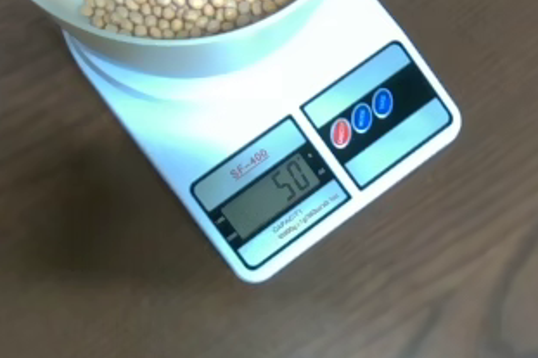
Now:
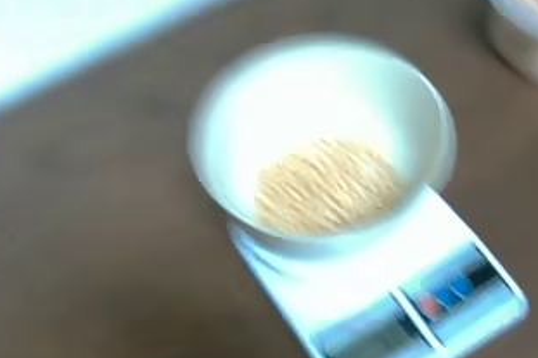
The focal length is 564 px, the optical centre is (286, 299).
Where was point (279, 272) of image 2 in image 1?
[133, 93]
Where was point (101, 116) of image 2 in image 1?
out of view
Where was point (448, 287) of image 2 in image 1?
[364, 106]
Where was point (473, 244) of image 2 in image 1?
[399, 44]
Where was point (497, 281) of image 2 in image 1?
[426, 93]
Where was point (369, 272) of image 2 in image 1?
[259, 87]
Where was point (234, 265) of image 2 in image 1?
[72, 82]
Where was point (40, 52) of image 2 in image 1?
out of view
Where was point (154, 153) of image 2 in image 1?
out of view
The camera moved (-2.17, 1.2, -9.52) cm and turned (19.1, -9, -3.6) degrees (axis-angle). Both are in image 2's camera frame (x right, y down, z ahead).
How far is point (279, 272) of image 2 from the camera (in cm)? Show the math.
In image 1: (133, 93)
Lens distortion: small
Without the rotation = (133, 93) rotated by (-19.1, 9, 3.6) degrees = (238, 287)
Parallax in x = 238 - 279 = -41 px
Pixels from centre = 238 - 286 = -48 px
Depth = (focal length × move right - pixels from centre × move ahead) / parallax = (564 × (-2.17) - (-48) × (-9.52)) / (-41) = (-1223.88 - 456.96) / (-41) = -1680.84 / (-41) = 41.0 cm
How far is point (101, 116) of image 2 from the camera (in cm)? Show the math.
In image 1: out of view, so can't triangulate
Estimated depth ≈ 54.2 cm
